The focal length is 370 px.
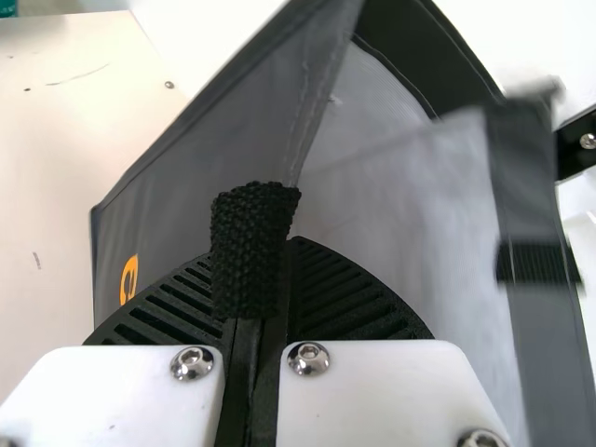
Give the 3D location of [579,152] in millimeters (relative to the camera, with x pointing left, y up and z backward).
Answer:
(-222, 56, -286)

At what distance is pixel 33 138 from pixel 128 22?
0.29 metres

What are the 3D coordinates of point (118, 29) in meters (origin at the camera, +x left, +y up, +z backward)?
(0.313, 0.337, -0.631)

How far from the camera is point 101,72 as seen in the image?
0.58m

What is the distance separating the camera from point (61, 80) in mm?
546

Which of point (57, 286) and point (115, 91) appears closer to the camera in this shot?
point (57, 286)

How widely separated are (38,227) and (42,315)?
0.364 feet

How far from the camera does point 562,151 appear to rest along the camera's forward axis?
0.29 metres

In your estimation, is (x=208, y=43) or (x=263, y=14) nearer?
(x=263, y=14)

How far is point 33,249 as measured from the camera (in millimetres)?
446

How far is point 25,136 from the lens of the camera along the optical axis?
49.1 centimetres

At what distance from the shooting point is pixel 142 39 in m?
0.65

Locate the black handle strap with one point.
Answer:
(250, 246)

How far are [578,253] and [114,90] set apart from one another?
64.9cm

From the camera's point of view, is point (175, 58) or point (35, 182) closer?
point (35, 182)

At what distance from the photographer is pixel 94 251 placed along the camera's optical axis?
1.571ft

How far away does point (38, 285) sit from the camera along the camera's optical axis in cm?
43.5

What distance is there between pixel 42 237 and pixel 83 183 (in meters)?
0.09
